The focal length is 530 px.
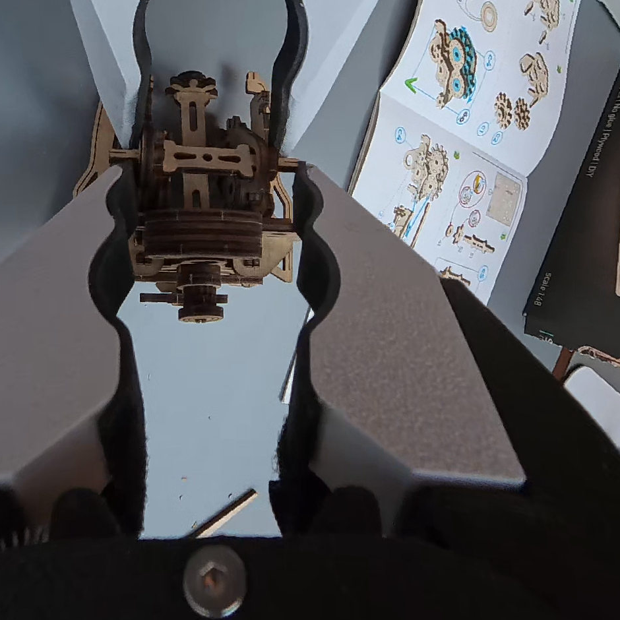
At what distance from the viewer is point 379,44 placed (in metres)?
0.234

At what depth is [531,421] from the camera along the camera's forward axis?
0.259ft

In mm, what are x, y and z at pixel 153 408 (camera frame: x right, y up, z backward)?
(-64, -37, -217)

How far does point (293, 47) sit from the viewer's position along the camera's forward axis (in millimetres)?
125

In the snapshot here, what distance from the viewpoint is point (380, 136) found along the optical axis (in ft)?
0.813

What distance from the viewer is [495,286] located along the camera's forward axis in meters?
0.355

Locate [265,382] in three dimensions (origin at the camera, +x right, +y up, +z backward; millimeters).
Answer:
(-22, -29, -253)

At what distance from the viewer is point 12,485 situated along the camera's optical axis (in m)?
0.062

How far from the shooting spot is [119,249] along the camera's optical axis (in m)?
0.099

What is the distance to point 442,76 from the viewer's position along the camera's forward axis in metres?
0.257

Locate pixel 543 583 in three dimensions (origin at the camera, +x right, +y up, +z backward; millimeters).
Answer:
(22, -26, -64)

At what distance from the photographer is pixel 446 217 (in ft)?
0.980
